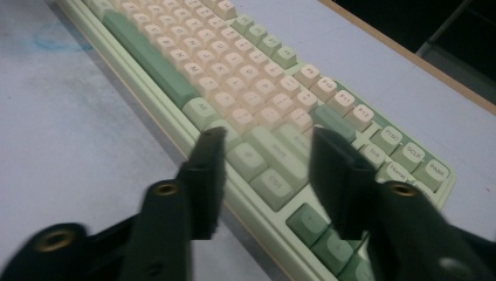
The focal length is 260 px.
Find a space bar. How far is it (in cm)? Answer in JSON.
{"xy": [171, 81], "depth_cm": 18.2}
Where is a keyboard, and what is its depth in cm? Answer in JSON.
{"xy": [211, 72], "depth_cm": 20.0}
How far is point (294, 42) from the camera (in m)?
0.325
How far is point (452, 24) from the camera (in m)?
1.266
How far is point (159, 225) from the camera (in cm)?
5.9
